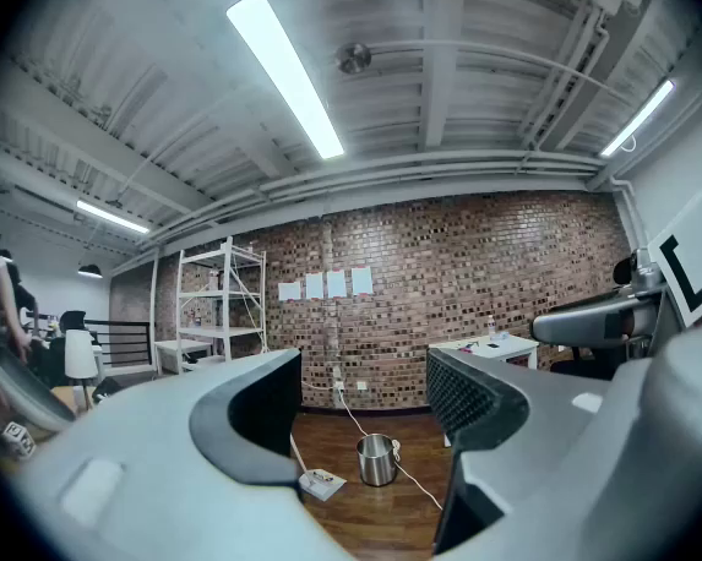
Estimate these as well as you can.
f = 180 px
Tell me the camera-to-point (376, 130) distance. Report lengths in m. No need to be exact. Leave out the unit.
1.5
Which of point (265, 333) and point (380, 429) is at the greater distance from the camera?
point (265, 333)
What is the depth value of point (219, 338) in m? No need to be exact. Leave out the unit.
2.3
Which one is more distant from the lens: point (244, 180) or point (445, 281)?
point (244, 180)
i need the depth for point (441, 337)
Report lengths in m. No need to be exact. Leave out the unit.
1.7
